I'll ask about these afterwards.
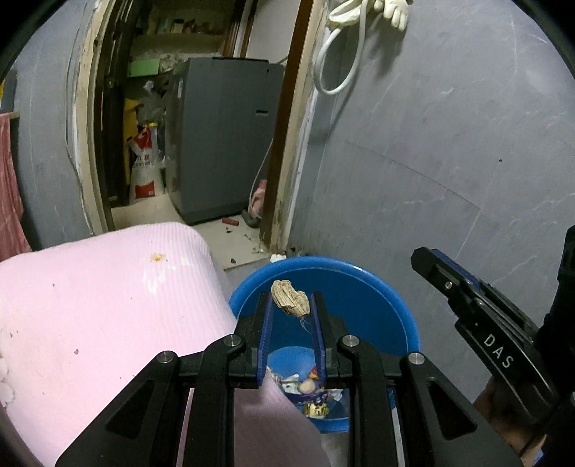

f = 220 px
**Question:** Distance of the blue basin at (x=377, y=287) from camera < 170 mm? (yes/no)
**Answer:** no

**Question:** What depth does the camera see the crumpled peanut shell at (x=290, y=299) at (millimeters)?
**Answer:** 119 mm

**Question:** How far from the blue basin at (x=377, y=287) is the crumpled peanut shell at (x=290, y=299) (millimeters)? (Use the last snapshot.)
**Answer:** 267 mm

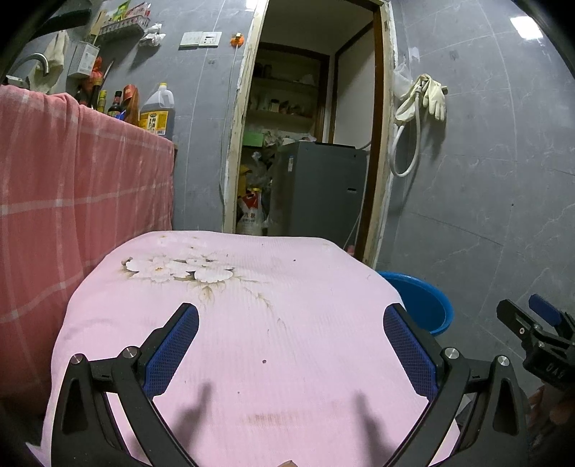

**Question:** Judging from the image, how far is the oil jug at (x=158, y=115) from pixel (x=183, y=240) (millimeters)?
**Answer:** 552 mm

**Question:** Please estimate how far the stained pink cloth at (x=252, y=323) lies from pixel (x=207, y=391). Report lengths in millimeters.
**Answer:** 84 mm

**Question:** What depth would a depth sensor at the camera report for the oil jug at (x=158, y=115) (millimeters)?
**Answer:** 589 mm

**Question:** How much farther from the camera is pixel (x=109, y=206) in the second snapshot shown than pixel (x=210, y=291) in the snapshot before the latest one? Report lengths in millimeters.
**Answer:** 127 mm

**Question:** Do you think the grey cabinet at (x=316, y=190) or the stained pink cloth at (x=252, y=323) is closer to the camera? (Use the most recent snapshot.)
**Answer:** the stained pink cloth

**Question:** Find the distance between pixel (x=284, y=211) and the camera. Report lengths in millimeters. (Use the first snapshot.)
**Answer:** 922 mm

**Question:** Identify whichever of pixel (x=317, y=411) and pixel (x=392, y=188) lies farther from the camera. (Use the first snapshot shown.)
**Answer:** pixel (x=392, y=188)

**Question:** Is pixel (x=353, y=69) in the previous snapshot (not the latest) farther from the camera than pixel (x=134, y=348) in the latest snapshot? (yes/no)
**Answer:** yes

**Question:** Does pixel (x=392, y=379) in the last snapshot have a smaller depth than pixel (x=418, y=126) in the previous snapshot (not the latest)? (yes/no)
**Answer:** yes

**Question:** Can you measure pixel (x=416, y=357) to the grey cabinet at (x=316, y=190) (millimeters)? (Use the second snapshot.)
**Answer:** 1287 mm

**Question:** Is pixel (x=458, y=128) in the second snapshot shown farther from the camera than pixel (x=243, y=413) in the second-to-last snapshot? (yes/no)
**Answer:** yes

